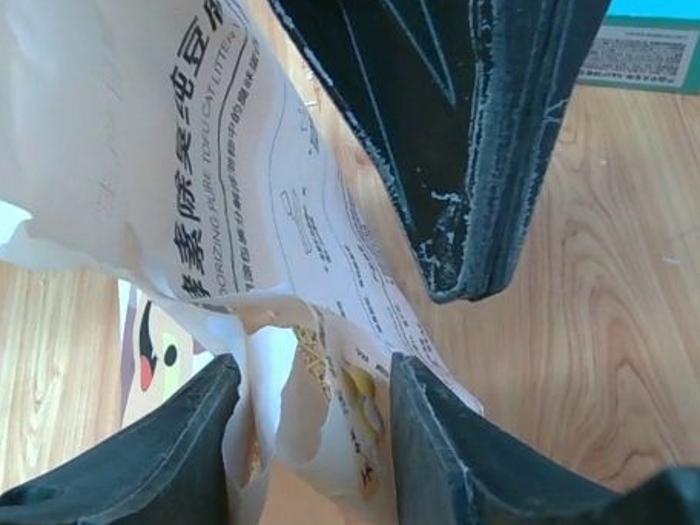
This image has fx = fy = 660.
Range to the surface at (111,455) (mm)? 88 mm.
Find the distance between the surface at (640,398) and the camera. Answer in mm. 288 mm.
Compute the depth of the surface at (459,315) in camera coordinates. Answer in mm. 323 mm.
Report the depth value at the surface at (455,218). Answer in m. 0.119 m.
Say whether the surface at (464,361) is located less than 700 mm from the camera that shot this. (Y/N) Y.
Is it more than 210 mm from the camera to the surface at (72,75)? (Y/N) N.
